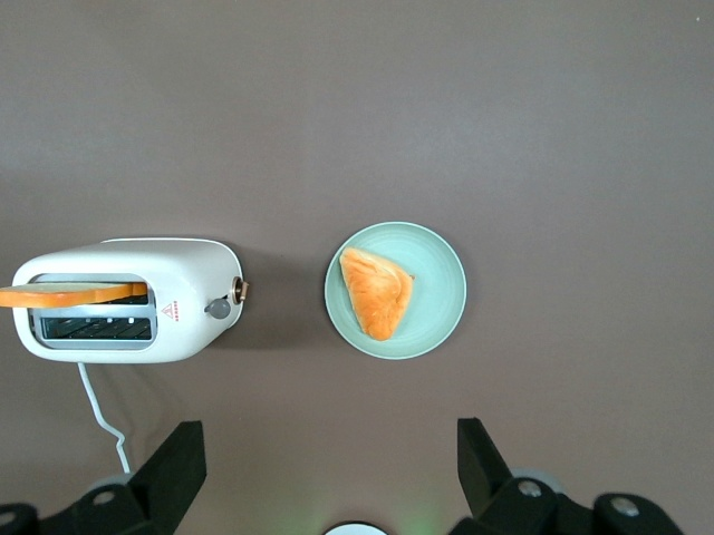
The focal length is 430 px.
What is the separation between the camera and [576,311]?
24.43 inches

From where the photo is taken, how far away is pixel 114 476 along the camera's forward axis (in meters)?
0.692

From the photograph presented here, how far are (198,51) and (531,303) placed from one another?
58.6 centimetres

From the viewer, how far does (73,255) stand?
0.478 meters

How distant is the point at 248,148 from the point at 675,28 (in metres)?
0.588

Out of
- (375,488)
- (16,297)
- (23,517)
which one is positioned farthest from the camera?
(375,488)

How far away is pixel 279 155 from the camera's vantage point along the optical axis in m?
0.600

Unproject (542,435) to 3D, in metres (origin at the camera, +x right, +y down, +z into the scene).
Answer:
(0.276, 0.255, 0.653)

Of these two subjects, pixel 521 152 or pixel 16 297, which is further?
pixel 521 152

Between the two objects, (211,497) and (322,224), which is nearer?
(322,224)

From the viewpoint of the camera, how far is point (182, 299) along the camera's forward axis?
18.63 inches

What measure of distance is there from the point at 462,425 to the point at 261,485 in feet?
2.165

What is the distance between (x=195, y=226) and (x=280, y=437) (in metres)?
0.348

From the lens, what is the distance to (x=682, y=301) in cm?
61.2

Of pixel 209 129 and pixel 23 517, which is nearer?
pixel 23 517

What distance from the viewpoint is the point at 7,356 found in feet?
2.181

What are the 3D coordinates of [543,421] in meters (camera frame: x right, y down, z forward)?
(0.277, 0.234, 0.650)

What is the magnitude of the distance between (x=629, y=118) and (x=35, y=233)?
863 millimetres

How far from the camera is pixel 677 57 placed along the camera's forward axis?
56.2 cm

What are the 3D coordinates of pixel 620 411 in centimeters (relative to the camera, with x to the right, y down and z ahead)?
(39.1, 21.7, 64.3)

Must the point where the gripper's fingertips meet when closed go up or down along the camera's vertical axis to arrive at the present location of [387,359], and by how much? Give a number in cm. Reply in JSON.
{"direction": "down", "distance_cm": 8.2}

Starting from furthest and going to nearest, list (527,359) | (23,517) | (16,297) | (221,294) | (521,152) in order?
(527,359) → (521,152) → (221,294) → (16,297) → (23,517)

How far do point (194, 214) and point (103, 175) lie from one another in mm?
144

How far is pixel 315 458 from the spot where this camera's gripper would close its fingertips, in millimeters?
578

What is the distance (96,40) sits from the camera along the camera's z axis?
586mm

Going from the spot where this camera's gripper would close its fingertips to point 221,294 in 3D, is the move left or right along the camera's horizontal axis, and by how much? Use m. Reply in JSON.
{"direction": "left", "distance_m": 0.167}

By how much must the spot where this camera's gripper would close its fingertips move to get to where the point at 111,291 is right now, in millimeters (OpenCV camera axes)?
(-257, -29, 298)
